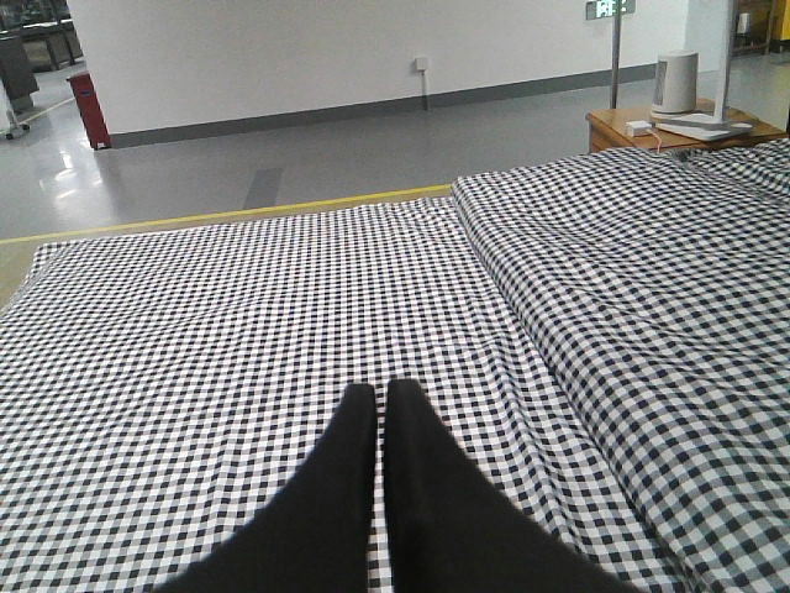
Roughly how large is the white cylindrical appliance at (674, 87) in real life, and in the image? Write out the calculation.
Physical size ≈ 17.4 cm
Edges: (673, 112), (677, 51)
Apparent size = √((677 − 673)² + (112 − 51)²) = 61 px
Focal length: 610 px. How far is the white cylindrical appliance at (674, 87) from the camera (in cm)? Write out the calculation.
Distance = focal length × physical size ÷ apparent size = 610 × 17.4 ÷ 61 = 174.0 cm
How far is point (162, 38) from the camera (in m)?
4.169
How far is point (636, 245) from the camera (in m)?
0.985
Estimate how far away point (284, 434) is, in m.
0.783
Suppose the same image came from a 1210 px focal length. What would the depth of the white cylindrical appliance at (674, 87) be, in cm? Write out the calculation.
Distance = focal length × physical size ÷ apparent size = 1210 × 17.4 ÷ 61 = 345.1 cm
